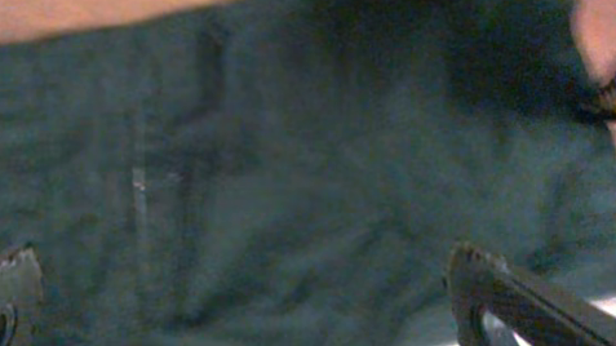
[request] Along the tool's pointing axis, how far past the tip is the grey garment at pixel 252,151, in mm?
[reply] 207mm.
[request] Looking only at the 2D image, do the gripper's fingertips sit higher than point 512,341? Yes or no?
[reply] Yes.
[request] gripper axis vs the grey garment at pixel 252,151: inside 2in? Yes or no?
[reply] No.
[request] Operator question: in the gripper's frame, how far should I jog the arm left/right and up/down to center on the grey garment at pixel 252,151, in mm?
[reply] 4mm right, 95mm down.
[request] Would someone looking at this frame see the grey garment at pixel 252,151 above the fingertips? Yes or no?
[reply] Yes.
